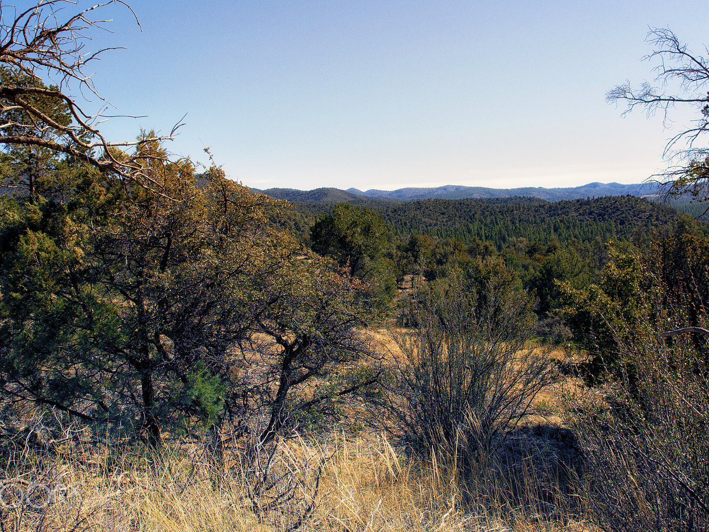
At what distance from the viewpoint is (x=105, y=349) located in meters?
6.52

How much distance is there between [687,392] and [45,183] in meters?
12.3

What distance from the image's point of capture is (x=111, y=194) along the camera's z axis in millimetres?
7703

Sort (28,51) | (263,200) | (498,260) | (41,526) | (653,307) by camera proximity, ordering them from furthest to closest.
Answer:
(498,260) > (263,200) > (653,307) > (28,51) > (41,526)

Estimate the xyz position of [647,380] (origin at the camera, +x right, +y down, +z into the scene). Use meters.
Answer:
(2.43, 0.95, 3.16)

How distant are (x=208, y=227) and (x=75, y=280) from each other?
2.22 m

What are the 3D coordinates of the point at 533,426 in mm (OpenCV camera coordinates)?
(4900, 4340, 10675)

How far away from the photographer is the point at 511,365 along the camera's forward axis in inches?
225

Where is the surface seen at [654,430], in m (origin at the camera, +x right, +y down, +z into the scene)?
(2.19, 1.19, 2.80)

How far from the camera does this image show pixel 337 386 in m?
8.03

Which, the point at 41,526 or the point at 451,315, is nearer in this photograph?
the point at 41,526

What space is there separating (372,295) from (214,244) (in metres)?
7.47

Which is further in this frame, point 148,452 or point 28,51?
point 148,452

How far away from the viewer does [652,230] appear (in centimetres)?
586

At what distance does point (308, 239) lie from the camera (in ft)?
100

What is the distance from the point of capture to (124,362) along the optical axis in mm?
7194

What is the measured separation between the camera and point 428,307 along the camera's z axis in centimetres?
611

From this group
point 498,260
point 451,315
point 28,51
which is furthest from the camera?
point 498,260

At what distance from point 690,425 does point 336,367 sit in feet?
20.5

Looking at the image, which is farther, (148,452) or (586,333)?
(586,333)

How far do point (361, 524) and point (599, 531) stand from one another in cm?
177

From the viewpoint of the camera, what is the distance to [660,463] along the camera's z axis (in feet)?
8.25

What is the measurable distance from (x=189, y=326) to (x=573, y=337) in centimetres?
814
